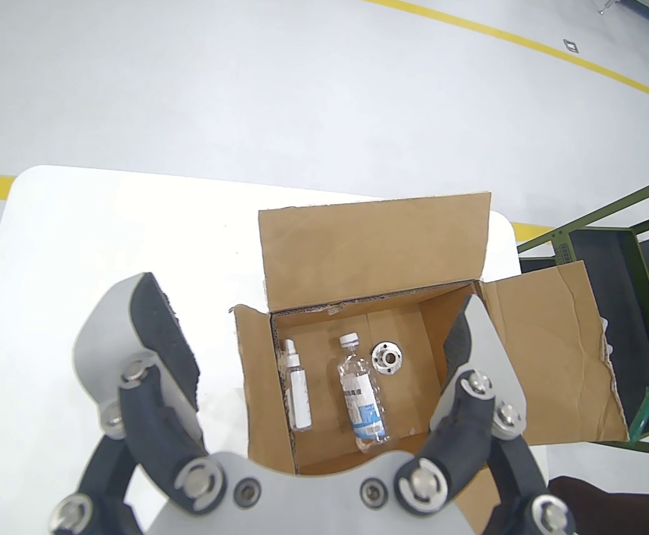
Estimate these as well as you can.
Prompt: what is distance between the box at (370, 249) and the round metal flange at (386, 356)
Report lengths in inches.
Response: The distance is about 9.8 in.

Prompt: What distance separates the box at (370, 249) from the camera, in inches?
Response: Its depth is about 14.3 in.

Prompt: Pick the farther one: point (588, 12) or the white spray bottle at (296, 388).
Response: Point (588, 12) is the farther one.

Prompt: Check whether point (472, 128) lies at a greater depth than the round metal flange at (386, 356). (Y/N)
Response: Y

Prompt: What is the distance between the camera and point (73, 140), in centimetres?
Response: Approximately 112.9 cm.

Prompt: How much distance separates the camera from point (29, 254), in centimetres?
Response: About 45.0 cm.

